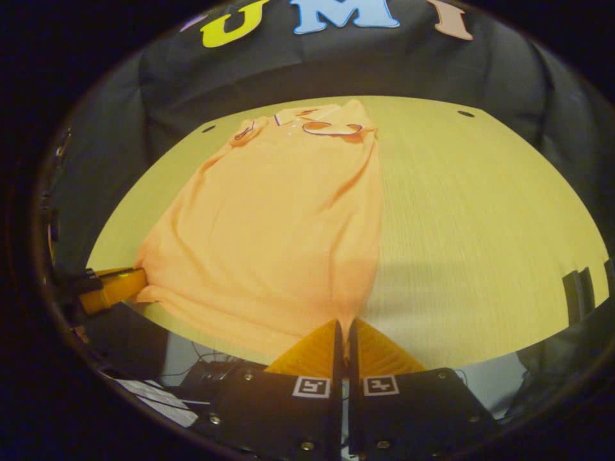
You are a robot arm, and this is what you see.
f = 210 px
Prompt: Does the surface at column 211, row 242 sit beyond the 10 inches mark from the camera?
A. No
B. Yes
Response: A

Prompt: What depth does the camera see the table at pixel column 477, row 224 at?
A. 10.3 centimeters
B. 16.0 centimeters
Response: B

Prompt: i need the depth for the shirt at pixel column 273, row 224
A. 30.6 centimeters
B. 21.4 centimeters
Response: B

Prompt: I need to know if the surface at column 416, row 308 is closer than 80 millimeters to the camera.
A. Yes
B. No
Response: B

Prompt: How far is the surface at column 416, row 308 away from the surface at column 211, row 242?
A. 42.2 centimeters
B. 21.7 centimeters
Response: B

